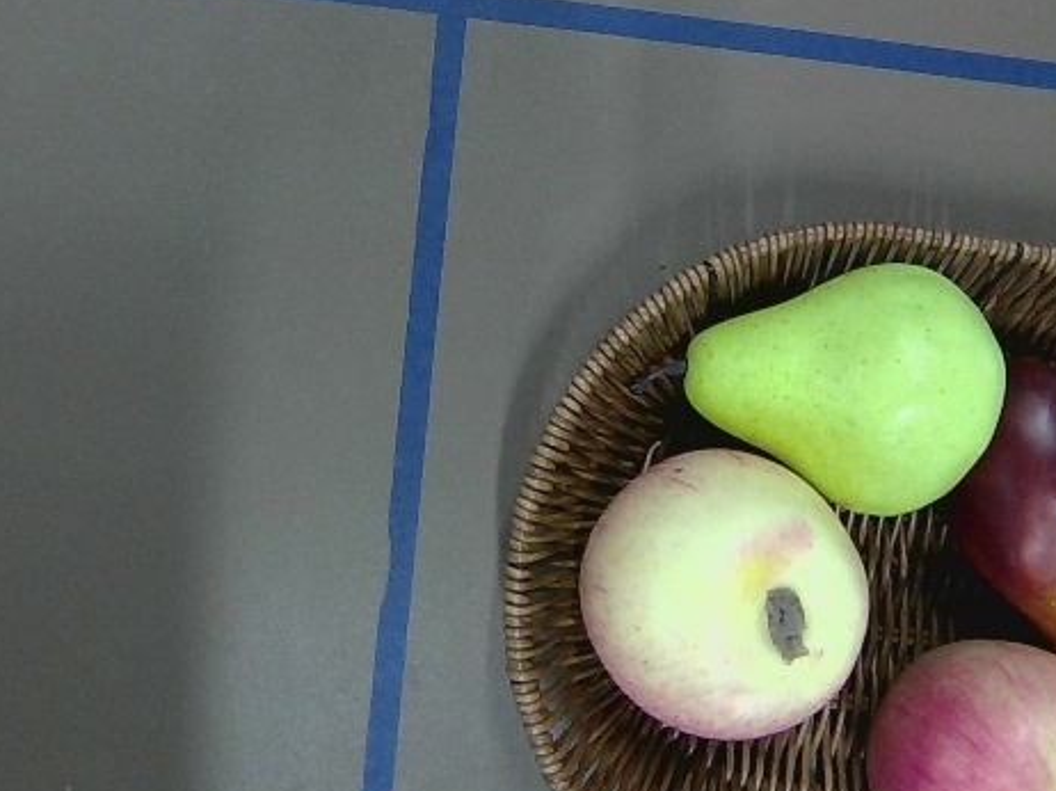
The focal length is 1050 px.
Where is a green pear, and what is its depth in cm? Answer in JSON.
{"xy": [867, 380], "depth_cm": 30.3}
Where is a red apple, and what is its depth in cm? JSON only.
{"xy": [993, 732], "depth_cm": 29.5}
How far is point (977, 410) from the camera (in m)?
0.298
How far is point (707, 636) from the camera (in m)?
0.290
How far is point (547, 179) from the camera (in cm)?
36.2
